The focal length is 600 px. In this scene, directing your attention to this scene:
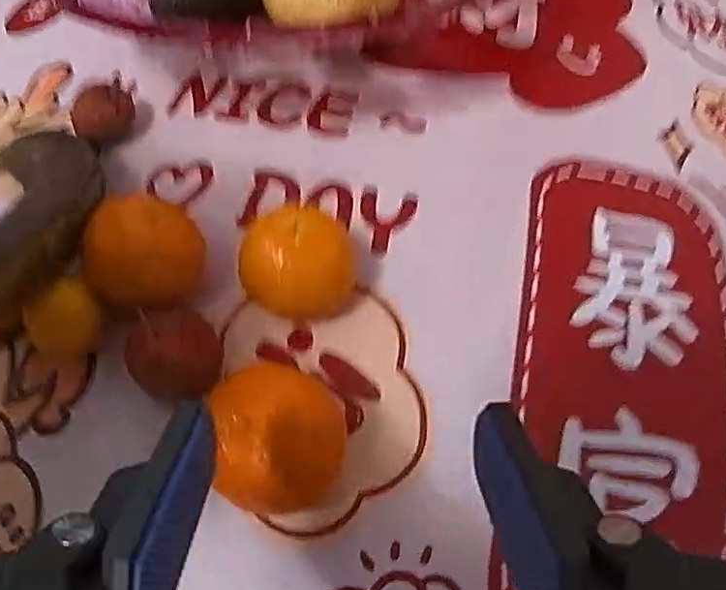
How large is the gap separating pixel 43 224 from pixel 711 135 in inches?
12.31

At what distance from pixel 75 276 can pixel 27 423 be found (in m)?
0.060

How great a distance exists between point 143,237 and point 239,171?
0.236 feet

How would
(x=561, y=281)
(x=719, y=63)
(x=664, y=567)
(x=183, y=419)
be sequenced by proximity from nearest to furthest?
(x=664, y=567) < (x=183, y=419) < (x=561, y=281) < (x=719, y=63)

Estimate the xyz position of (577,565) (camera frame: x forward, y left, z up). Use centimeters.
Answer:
(7.5, -3.1, -3.9)

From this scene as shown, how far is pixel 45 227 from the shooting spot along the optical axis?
6.97 inches

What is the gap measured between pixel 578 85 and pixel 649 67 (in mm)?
56

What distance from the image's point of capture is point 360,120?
0.872 ft

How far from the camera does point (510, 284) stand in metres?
0.222

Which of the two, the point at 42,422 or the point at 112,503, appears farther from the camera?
the point at 42,422

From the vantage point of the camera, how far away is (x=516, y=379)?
0.203m

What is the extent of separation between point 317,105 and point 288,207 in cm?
9.4

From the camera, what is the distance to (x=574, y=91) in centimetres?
27.9

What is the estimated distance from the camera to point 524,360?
0.680ft

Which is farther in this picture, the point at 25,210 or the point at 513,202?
the point at 513,202

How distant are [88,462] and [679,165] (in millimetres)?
287

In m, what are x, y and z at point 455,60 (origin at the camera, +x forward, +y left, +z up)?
(0.289, -0.049, 0.121)

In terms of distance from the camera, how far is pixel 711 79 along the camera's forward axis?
0.954ft

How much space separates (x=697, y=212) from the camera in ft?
0.790

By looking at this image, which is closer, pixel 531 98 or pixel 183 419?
pixel 183 419

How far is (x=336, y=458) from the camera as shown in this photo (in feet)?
0.542

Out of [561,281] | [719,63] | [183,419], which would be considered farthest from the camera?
[719,63]

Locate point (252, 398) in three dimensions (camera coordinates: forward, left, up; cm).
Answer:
(16.3, 3.1, -2.9)
